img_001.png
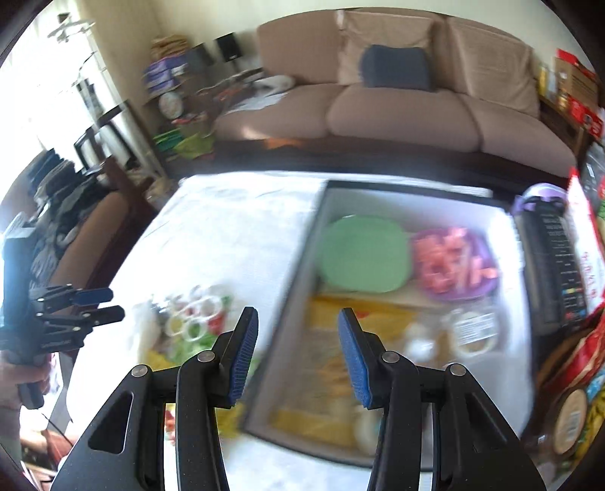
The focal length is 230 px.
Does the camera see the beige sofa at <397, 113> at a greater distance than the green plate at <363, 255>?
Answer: yes
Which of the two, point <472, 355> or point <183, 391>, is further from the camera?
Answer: point <472, 355>
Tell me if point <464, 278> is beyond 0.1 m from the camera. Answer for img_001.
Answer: yes
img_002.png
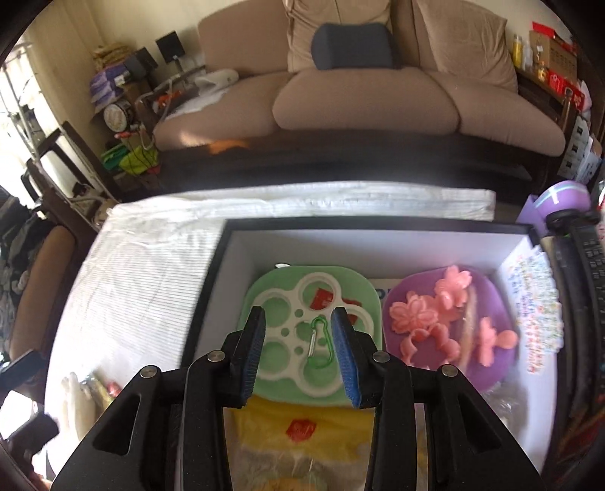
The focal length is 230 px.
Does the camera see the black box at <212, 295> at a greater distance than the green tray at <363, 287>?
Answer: no
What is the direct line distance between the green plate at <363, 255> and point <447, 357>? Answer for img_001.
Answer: approximately 0.185 m
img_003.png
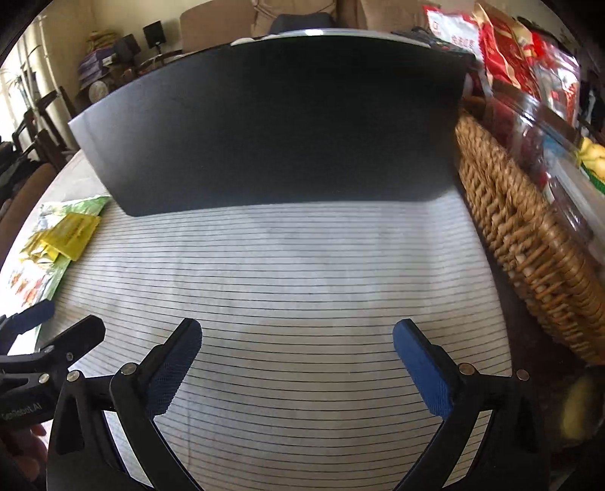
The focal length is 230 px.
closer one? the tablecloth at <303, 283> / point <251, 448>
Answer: point <251, 448>
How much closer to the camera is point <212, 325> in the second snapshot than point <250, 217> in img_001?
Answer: 0.334 m
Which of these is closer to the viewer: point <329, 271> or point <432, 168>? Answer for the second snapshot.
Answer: point <329, 271>
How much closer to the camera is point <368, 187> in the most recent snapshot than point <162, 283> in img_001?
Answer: 0.280 m
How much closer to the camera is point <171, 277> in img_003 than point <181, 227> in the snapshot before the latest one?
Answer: 0.226 m
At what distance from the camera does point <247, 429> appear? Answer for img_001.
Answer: approximately 0.162 m
